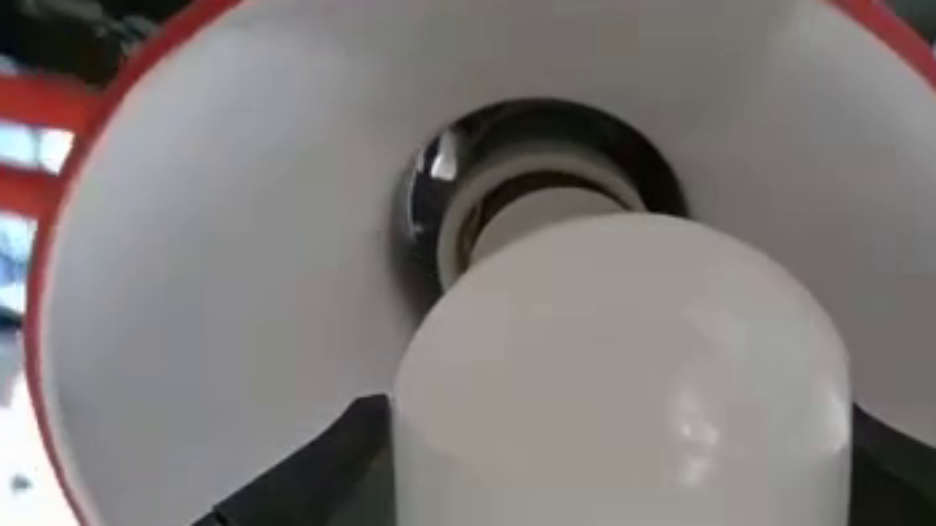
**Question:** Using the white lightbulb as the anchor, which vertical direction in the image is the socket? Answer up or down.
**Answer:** up

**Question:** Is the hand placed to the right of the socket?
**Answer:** yes

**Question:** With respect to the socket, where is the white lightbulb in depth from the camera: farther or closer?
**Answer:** closer

